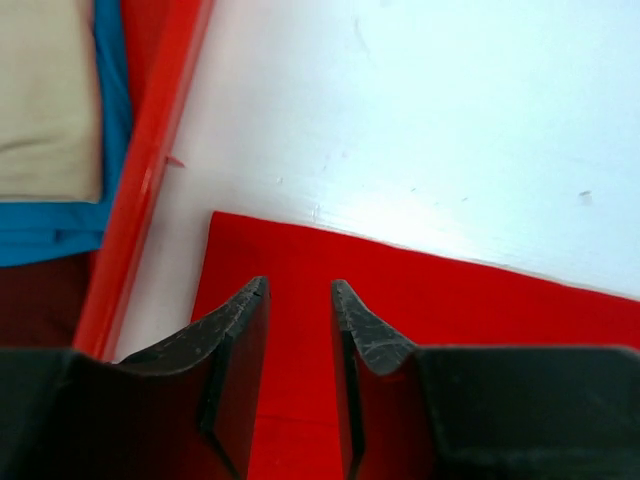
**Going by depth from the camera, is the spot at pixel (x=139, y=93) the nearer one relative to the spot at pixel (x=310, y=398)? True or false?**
True.

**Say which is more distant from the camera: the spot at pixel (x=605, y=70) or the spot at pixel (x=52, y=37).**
The spot at pixel (x=605, y=70).

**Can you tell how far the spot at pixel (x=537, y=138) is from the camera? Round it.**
Approximately 0.27 meters.

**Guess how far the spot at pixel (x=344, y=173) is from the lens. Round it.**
Approximately 0.26 meters.

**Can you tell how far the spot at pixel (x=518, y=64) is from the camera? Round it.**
Approximately 0.27 meters.

